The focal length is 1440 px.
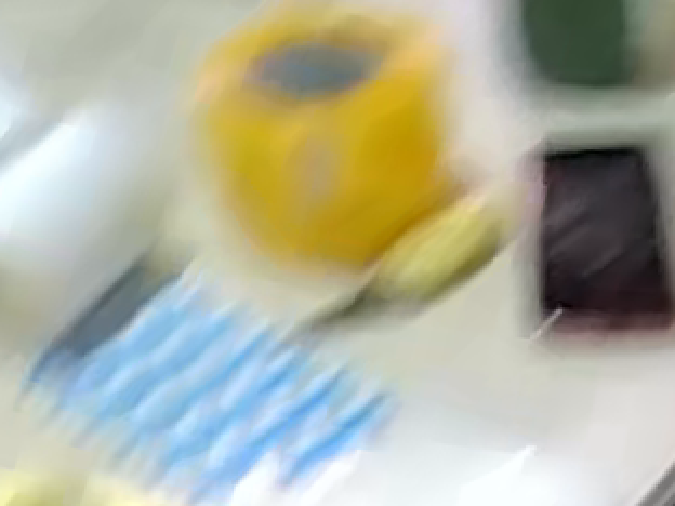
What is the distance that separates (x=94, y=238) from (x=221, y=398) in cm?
11.9

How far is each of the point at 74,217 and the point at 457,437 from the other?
0.23 m

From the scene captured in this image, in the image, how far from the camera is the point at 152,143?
0.77 metres

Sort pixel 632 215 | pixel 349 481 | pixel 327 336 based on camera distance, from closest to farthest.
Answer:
pixel 349 481 < pixel 327 336 < pixel 632 215

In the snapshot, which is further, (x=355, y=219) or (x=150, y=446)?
(x=355, y=219)

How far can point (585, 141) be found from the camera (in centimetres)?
82.3

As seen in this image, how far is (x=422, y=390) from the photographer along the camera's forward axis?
0.69 m

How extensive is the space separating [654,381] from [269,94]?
0.841 feet

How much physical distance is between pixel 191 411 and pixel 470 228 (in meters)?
0.18

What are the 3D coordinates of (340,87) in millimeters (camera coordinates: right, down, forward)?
(2, -91, 795)

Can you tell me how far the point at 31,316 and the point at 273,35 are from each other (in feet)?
0.71

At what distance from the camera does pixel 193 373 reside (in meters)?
0.72

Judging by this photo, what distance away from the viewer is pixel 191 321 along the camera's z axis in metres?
0.74

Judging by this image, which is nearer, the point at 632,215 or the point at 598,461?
the point at 598,461

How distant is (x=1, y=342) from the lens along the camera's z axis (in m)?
0.74

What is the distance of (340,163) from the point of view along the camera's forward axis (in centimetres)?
77.5

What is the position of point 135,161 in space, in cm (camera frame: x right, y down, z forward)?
(-10.8, -4.9, 76.5)

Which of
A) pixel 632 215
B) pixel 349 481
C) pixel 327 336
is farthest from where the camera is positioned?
pixel 632 215

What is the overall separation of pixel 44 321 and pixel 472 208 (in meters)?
0.23

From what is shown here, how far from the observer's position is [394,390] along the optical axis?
69.4 cm

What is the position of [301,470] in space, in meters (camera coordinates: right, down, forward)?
(-0.016, 0.099, 0.656)

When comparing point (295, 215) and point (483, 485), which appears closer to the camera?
point (483, 485)

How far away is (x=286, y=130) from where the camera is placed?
2.551ft
